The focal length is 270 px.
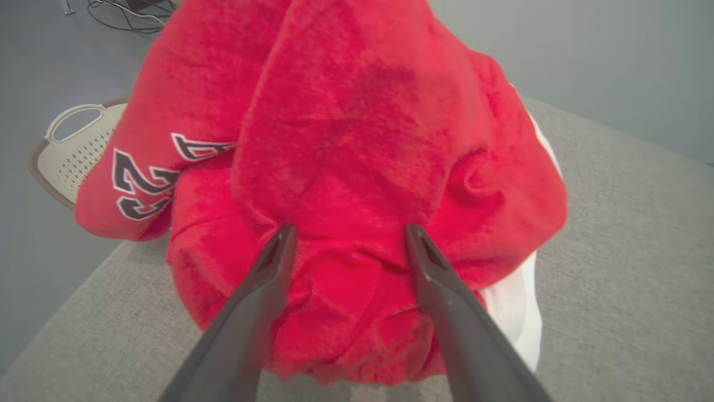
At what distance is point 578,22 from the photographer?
0.405 m

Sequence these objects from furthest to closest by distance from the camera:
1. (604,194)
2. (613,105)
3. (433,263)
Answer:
1. (613,105)
2. (604,194)
3. (433,263)

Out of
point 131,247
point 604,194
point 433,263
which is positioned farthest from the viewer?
point 604,194

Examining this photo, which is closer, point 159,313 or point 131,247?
point 159,313

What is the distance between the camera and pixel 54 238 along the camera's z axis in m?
0.497

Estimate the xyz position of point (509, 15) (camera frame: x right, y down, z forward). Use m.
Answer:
(0.249, -0.326, 0.436)

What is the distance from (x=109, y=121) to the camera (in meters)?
0.614

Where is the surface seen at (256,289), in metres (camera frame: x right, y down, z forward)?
(-0.028, 0.021, 0.075)

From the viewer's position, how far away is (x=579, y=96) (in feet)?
1.567

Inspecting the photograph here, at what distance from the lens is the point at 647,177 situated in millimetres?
205

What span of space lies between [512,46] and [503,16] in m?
0.051

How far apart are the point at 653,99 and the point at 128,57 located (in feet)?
4.529

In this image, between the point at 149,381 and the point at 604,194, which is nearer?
the point at 149,381

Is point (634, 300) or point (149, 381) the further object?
point (634, 300)

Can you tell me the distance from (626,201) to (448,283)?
222mm

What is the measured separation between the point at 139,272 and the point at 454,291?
166 millimetres

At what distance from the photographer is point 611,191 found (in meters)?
0.206

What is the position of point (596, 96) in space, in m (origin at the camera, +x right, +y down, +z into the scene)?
(0.422, -0.208, 0.467)

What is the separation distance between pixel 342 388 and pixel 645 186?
0.266 meters

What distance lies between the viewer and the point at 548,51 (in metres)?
0.450

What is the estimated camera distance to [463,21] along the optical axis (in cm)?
46.8

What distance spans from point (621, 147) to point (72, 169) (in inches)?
35.90

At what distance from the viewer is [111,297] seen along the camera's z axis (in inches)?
5.55
